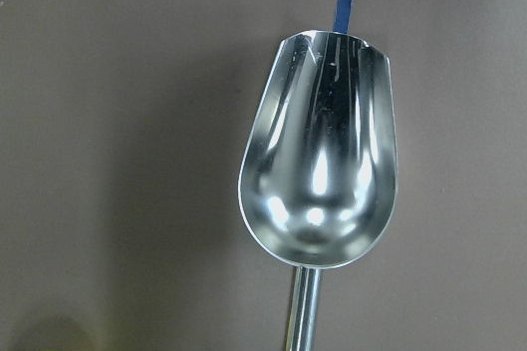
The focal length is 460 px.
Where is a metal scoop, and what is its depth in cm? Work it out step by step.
Location: (317, 178)
Endpoints: (239, 192), (395, 192)
Apparent size = 395 − 239 = 156 px
Real size ≈ 9.7 cm
Distance = focal length × real size ÷ apparent size = 460 × 9.7 ÷ 156 = 28.6 cm
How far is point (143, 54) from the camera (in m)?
0.31
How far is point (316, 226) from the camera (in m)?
0.28
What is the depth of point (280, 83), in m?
0.29
